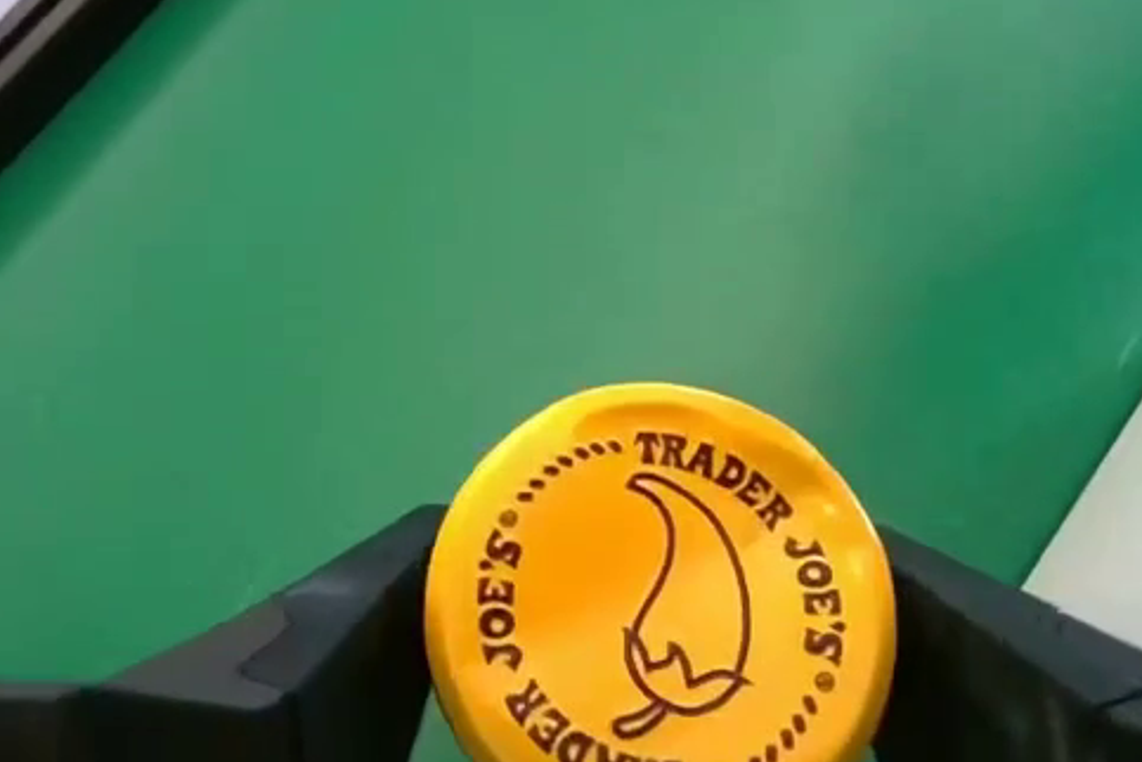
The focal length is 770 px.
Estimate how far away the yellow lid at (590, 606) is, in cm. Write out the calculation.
True span: about 4.8 cm
Opposite edges: (424, 606), (892, 606)
Span in the image = 892 - 424 = 468 px
Distance from the camera = focal length * true span / span in the image = 770 * 4.8 / 468 = 7.9 cm
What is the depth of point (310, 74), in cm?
23.5
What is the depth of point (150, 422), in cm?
20.6
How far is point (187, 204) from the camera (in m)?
0.225
